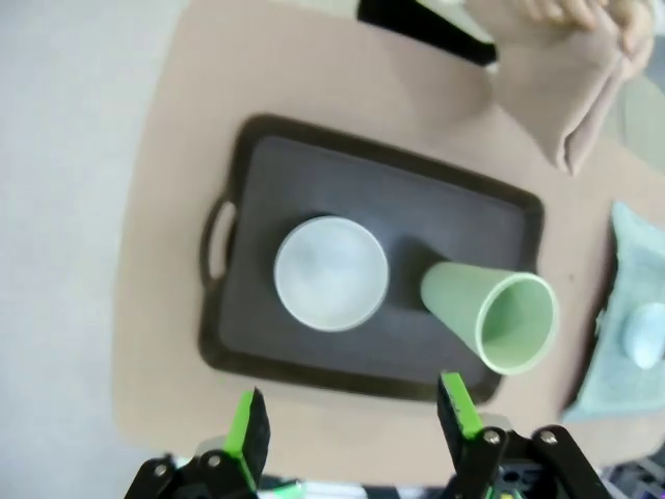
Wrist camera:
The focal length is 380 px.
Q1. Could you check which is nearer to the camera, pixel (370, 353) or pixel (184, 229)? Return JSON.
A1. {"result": "pixel (184, 229)"}

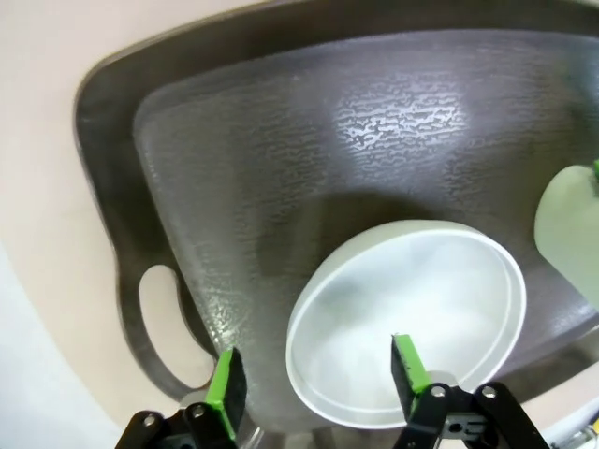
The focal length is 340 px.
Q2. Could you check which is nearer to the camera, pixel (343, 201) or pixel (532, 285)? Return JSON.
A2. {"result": "pixel (343, 201)"}

